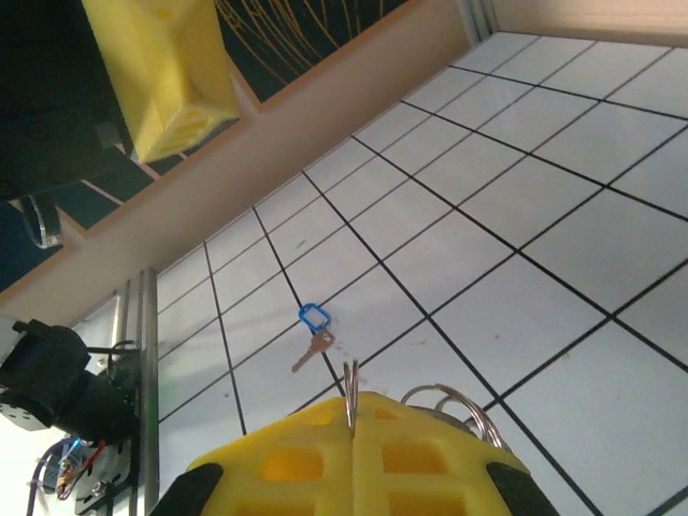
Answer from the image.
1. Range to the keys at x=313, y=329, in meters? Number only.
0.441
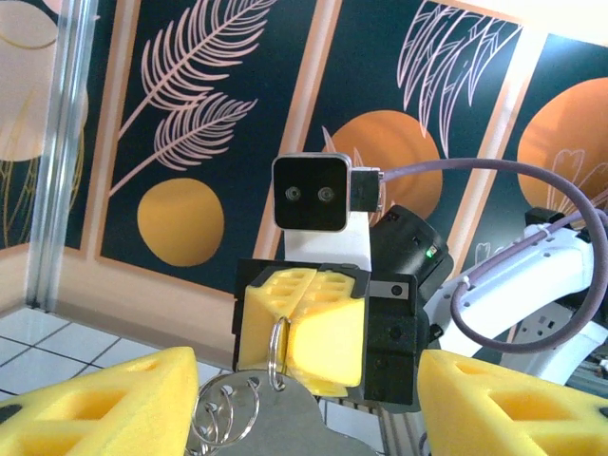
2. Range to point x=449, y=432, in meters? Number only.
0.075
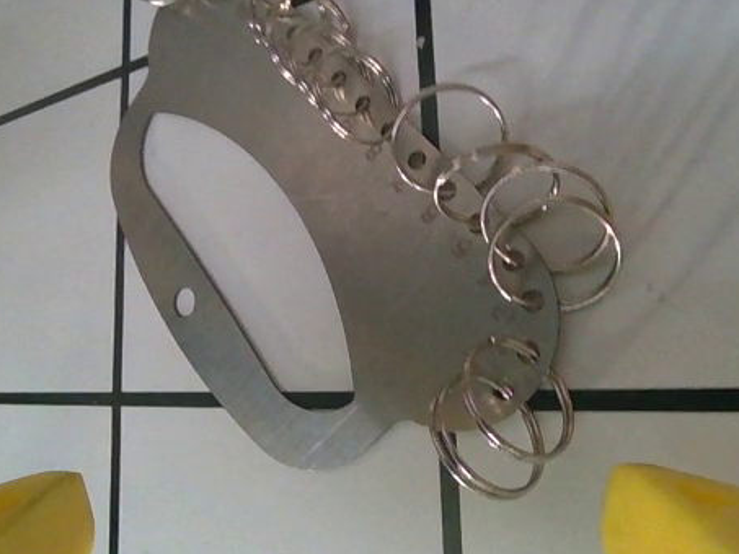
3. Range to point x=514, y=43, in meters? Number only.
0.132
